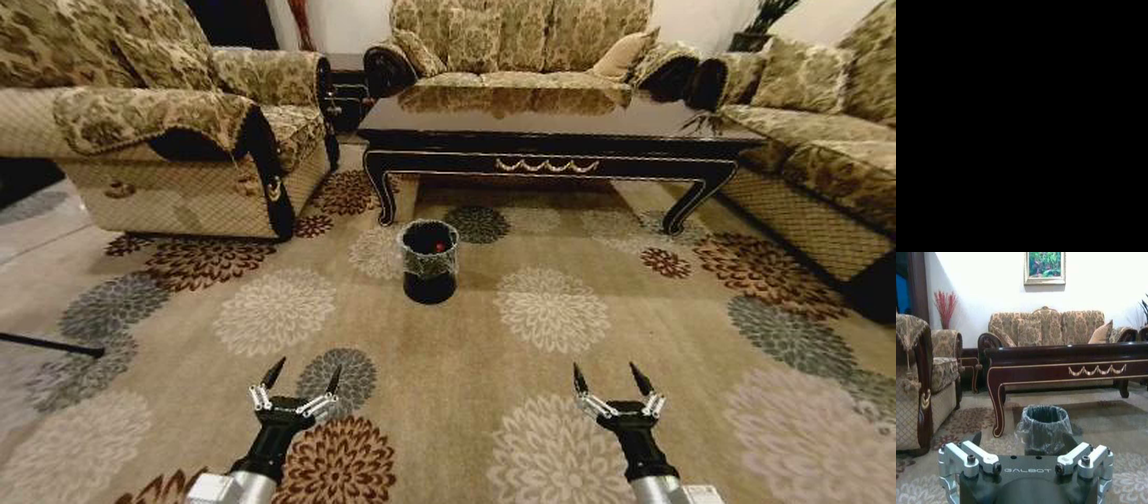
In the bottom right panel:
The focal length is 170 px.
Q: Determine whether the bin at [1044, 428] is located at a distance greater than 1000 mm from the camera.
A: No.
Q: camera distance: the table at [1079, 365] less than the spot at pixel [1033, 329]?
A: Yes.
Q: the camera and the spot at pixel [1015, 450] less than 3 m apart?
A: Yes.
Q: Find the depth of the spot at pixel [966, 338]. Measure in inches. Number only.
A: 121.3
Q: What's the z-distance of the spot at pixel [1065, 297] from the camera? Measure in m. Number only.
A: 3.186
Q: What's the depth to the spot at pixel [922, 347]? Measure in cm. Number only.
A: 100.6
